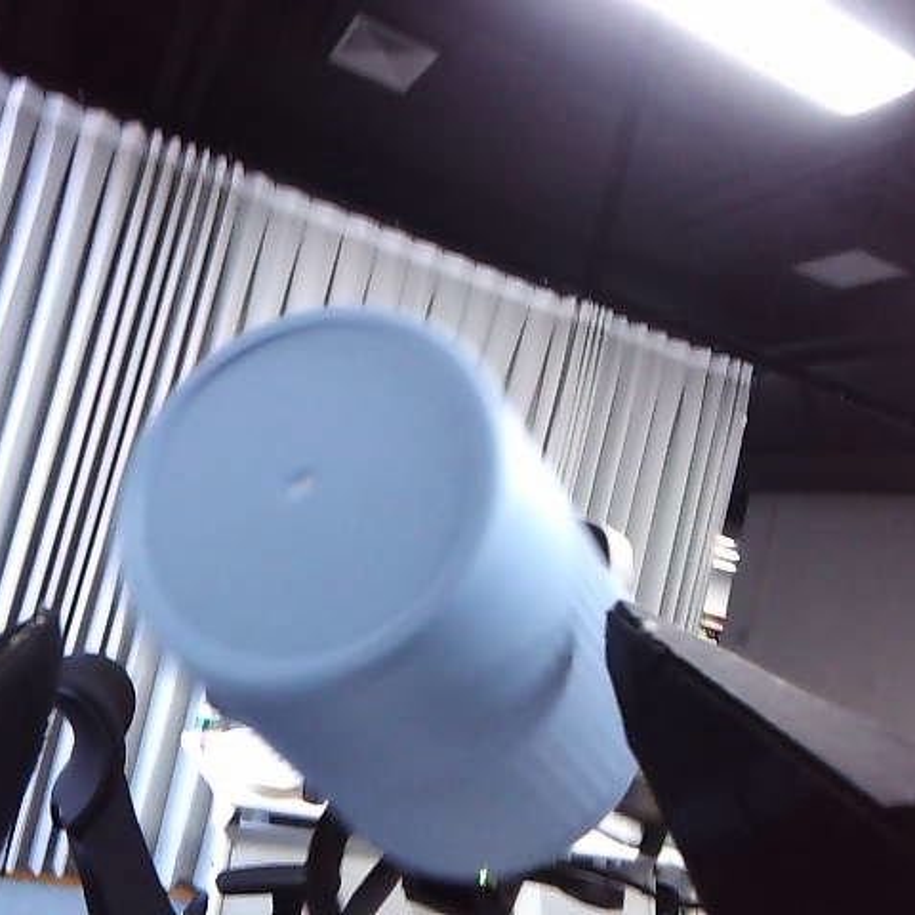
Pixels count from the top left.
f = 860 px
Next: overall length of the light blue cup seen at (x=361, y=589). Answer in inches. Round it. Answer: Approx. 4 inches
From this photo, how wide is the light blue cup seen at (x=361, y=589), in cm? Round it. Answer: Approx. 6 centimeters
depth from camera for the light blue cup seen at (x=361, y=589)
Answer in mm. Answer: Approx. 113 millimeters
